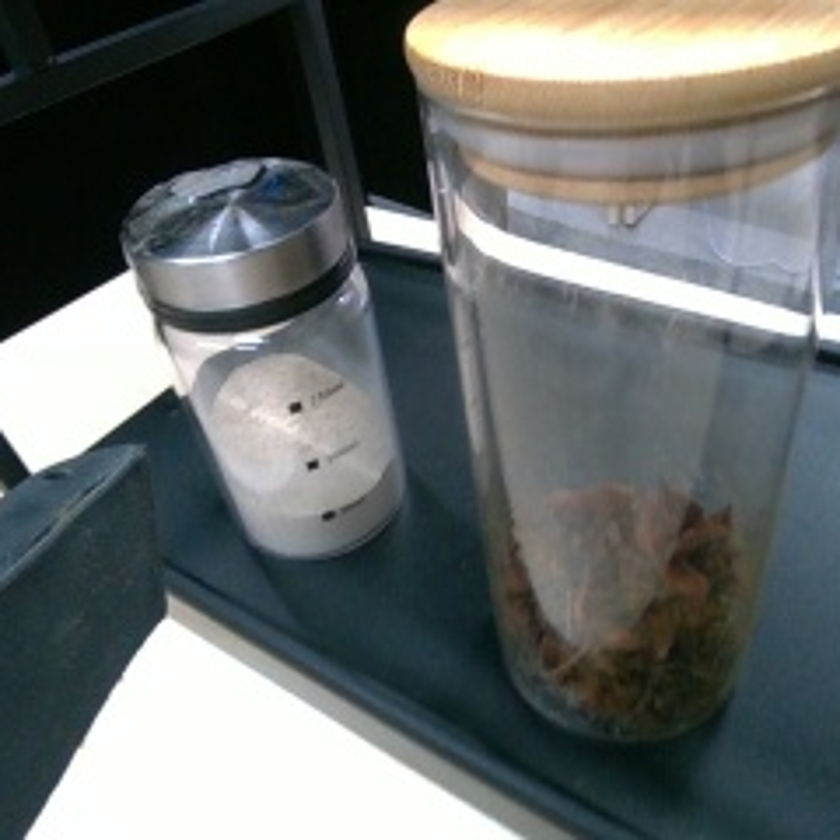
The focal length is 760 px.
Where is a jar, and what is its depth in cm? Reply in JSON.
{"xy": [236, 236], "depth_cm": 17.7}
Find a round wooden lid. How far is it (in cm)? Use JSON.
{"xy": [575, 64], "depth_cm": 8.8}
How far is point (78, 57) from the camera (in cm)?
23.8
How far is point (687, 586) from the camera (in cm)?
14.5
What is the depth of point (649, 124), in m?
0.087
